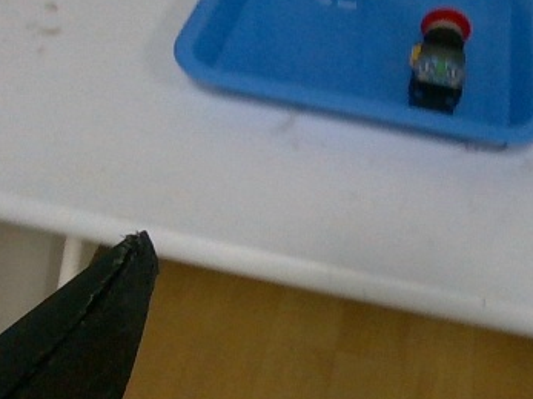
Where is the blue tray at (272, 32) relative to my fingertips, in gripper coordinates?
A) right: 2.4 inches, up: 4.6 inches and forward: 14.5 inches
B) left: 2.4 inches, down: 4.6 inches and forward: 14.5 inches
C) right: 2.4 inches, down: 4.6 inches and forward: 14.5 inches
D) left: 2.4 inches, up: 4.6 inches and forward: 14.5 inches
B)
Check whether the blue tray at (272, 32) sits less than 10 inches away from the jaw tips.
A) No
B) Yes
A)
